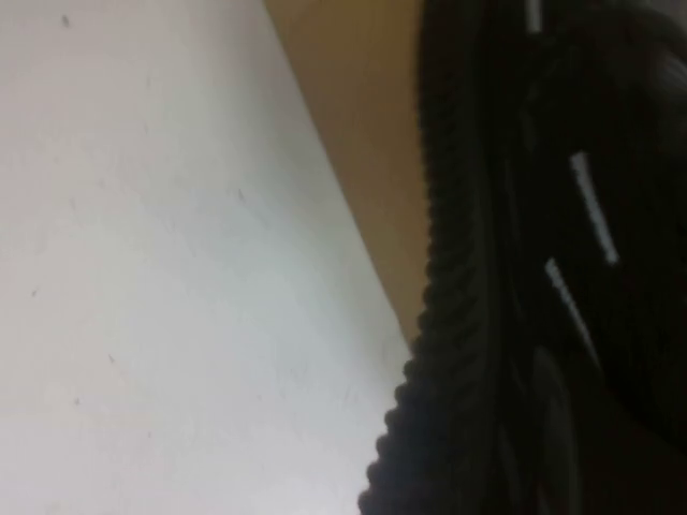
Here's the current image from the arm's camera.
How far is point (82, 363) from me, looking through this camera in metres? Answer: Approximately 0.320 m.
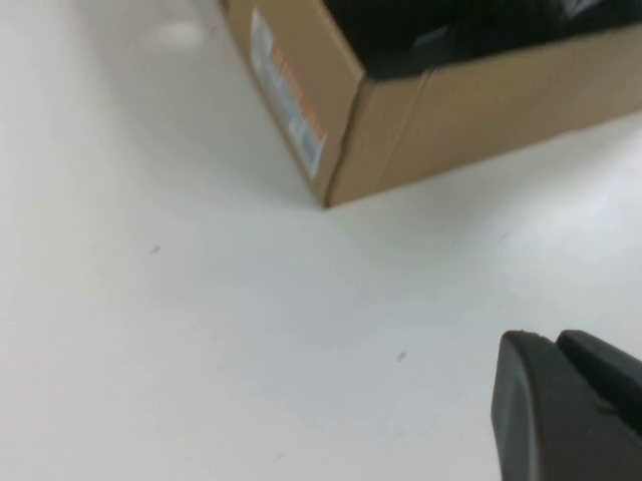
How far is point (439, 183) from me, looking through this camera in metres? Answer: Approximately 0.432 m.
